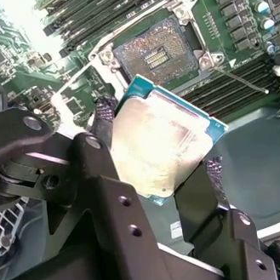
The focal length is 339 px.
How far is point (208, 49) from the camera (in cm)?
28.7
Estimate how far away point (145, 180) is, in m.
0.153
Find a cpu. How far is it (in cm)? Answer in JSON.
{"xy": [166, 149], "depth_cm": 14.3}
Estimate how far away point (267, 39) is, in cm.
28.2
